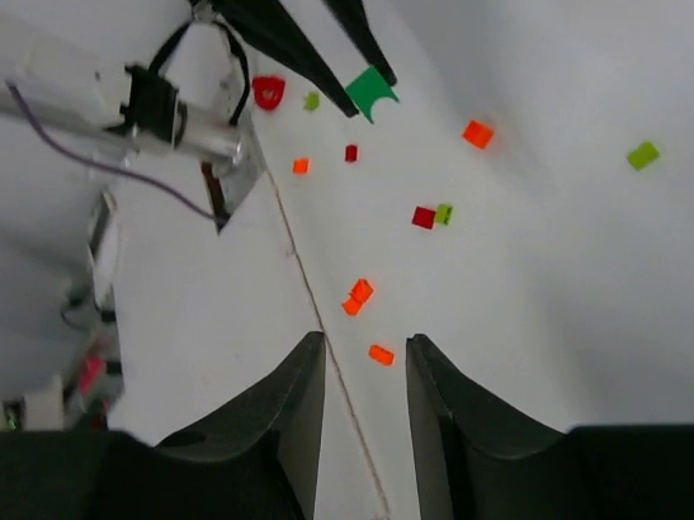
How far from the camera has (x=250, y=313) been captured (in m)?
0.604

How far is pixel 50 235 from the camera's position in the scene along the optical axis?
3.967 feet

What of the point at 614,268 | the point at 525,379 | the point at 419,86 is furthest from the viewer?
the point at 419,86

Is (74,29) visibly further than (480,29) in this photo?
Yes

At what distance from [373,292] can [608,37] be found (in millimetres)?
268

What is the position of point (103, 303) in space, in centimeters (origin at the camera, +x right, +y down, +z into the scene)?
(-48.3, 8.7, 101.0)

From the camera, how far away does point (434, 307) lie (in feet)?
1.324

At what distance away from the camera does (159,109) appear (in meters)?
0.590

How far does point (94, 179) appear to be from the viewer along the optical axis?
1.085 m

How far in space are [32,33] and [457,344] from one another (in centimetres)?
48.3

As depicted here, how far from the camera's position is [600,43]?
32.7 centimetres

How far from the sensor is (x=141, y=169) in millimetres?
943

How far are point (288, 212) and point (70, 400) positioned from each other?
795mm

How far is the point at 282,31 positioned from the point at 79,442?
203 millimetres

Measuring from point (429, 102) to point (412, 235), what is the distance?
0.388 ft

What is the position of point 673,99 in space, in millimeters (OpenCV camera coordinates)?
(195, -96, 288)

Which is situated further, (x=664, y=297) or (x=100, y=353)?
(x=100, y=353)

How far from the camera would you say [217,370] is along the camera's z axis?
64.7 centimetres

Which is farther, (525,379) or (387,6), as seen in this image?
(387,6)

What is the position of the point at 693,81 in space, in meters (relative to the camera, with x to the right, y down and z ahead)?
(0.202, -0.104, 0.281)

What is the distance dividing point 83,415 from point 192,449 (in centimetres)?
105.2

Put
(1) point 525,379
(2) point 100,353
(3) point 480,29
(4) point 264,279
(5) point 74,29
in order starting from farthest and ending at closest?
(2) point 100,353, (5) point 74,29, (4) point 264,279, (3) point 480,29, (1) point 525,379

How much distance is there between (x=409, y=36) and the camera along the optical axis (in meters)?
0.467
